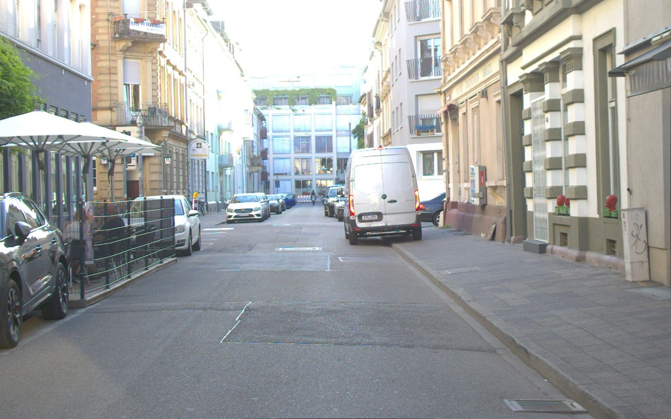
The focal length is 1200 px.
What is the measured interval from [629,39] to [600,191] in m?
3.09

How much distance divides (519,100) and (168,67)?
103ft

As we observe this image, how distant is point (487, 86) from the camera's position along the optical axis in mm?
32729

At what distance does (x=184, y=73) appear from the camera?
208ft

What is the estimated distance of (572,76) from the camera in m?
21.9

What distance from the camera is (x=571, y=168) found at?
71.9ft

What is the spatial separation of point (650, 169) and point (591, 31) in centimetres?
431

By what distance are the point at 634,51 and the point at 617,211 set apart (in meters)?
2.66

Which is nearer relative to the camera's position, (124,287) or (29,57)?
(124,287)

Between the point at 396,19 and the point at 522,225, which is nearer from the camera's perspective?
the point at 522,225

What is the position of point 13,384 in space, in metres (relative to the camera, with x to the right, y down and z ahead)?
(-2.73, 1.52, 10.21)

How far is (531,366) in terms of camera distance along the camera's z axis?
11.4m

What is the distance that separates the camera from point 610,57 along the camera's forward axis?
18.6m

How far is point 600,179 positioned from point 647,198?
324cm

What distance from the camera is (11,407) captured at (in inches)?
354

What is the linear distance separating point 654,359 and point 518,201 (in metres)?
17.0

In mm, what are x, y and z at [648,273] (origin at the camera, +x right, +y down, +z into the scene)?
(4149, 889, 15787)

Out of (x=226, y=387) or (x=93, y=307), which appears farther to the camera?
(x=93, y=307)

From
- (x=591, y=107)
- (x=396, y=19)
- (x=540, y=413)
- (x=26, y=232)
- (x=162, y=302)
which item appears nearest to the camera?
(x=540, y=413)

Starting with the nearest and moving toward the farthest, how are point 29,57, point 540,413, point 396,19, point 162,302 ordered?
point 540,413 → point 162,302 → point 29,57 → point 396,19

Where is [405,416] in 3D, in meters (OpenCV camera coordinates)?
(0.52, 1.50, 8.56)

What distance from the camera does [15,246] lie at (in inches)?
498

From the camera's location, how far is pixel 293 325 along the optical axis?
13887mm
